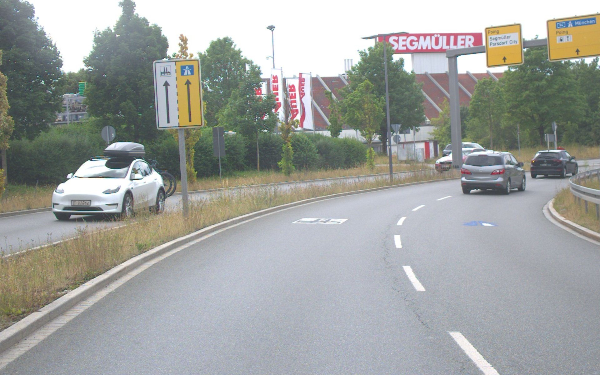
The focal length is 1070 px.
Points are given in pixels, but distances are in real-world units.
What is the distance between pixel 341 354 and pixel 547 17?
47.4 metres

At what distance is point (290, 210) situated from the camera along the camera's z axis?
2955 cm

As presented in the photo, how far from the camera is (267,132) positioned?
67321 mm

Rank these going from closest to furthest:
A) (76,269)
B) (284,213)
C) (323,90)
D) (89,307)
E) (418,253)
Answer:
1. (89,307)
2. (76,269)
3. (418,253)
4. (284,213)
5. (323,90)

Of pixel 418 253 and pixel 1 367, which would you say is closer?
pixel 1 367

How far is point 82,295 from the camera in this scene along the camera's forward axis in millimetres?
11143

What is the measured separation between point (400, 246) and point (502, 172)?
2089 centimetres

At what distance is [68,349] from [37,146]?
4270 cm

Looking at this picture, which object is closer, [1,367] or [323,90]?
[1,367]

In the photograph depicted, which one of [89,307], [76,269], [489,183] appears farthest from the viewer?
[489,183]

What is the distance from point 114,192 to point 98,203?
0.49m

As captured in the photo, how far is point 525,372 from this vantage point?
26.2 ft

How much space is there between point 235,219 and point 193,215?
178 centimetres

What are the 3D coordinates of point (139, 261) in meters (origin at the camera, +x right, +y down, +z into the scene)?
(-2.21, 1.07, 14.89)

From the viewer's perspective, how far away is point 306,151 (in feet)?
230

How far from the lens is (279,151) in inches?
2738

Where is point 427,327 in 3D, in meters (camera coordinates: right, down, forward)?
(1.21, 1.33, 9.99)

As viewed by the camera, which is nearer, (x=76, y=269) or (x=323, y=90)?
(x=76, y=269)

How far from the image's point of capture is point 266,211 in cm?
2771

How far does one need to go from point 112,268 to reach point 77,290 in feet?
4.17

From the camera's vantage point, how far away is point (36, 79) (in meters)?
44.7

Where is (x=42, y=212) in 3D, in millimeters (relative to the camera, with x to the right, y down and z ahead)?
(-7266, 799, 30492)

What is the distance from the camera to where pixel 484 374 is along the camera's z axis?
7.82 m
